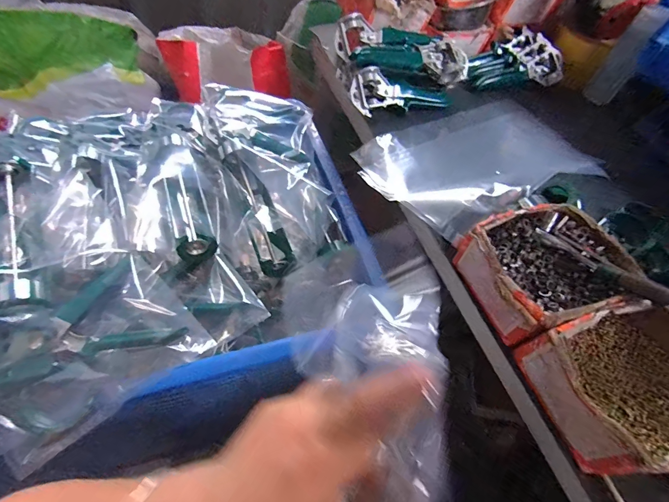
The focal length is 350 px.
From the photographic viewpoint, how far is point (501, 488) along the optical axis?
0.725 m

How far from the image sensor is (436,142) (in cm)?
62.7

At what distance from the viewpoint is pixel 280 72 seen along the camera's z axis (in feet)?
2.702

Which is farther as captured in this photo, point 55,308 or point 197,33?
point 197,33

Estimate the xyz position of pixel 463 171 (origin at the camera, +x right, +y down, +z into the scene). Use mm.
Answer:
(215, -133, 585)

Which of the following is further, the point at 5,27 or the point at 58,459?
the point at 5,27

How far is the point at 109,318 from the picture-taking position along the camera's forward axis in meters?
0.443

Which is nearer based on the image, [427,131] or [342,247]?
[342,247]

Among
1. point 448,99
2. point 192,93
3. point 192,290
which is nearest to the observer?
point 192,290

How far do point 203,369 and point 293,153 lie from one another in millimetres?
403

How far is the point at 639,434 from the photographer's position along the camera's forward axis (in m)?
0.342

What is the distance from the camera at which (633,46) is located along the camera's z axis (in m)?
0.652

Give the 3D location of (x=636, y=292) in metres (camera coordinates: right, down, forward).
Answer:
(0.320, 0.044, 0.371)

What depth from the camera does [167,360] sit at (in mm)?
443

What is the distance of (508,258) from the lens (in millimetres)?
420

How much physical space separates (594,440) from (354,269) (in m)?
0.351

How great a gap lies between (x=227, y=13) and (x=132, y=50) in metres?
0.608

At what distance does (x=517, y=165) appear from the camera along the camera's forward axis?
58.5cm

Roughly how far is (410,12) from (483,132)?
0.826 feet

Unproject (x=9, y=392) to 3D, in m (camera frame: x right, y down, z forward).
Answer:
(-0.342, 0.149, 0.369)

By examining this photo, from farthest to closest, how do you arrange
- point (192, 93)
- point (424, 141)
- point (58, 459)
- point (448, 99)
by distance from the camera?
point (192, 93)
point (448, 99)
point (424, 141)
point (58, 459)

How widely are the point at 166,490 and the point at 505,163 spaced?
61.8 cm

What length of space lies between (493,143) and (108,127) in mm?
691
